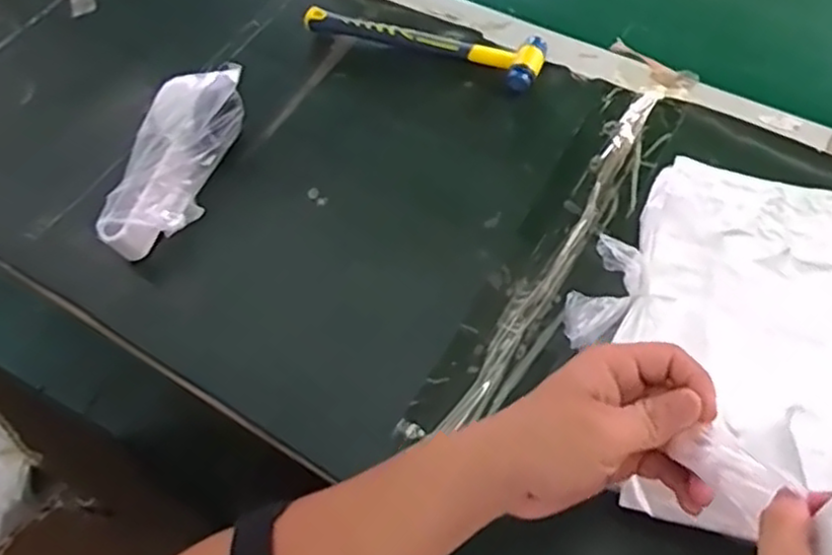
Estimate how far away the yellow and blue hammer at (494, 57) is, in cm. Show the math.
Edges: (307, 26), (545, 62)
Real size parallel to the image plane ≈ 23.5 cm
Size in pixels = √((545 − 307)² + (62 − 26)²) = 241 px
Focal length ≈ 700 px
Depth = focal length × real size / size in pixels = 700 × 23.5 / 241 = 68.3 cm
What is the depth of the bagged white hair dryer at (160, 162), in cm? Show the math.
Edges: (228, 63), (134, 262)
Real size parallel to the image plane ≈ 19.0 cm
Size in pixels = √((228 − 134)² + (262 − 63)²) = 220 px
Depth = focal length × real size / size in pixels = 700 × 19.0 / 220 = 60.5 cm
